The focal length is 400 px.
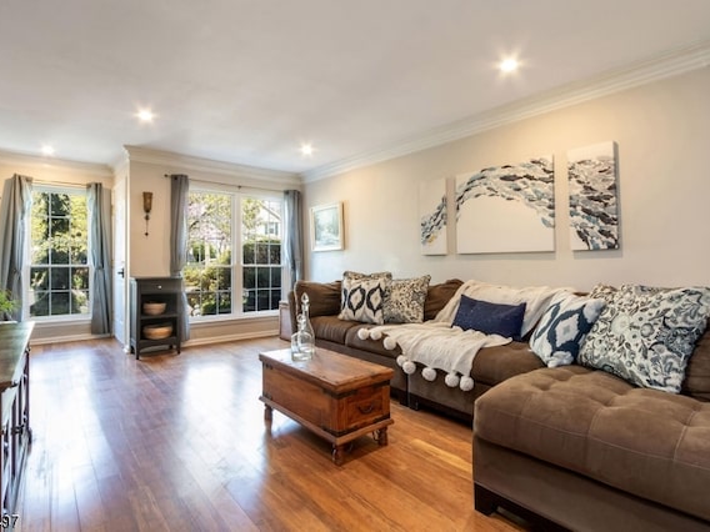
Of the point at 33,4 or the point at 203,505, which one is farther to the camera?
the point at 33,4

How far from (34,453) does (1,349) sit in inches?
35.9

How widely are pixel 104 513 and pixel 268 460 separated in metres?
0.77

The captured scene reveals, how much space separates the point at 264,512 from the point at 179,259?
391 centimetres

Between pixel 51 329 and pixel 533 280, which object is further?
pixel 51 329

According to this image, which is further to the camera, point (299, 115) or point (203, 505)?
point (299, 115)

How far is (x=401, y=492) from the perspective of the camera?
6.20 feet

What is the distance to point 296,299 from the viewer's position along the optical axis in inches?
166

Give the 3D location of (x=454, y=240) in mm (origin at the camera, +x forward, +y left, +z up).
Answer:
(4029, -989, 256)

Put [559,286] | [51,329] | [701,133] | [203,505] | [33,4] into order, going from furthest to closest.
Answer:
1. [51,329]
2. [559,286]
3. [701,133]
4. [33,4]
5. [203,505]

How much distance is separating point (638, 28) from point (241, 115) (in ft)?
9.91

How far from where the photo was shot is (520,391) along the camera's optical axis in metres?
1.77

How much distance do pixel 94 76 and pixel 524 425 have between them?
3508 millimetres

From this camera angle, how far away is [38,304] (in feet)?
17.5

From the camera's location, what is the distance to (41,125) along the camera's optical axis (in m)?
3.96

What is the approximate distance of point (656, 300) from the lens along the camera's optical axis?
2074 millimetres

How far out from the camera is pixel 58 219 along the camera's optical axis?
548cm

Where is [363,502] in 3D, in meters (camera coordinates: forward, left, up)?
(1.81, -0.04, -1.06)

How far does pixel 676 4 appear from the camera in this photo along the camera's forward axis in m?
2.17

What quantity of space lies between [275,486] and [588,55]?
3214mm

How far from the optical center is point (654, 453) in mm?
1328

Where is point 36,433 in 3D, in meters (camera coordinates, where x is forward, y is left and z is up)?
(2.51, 1.99, -1.05)

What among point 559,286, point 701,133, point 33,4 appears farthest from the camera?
point 559,286
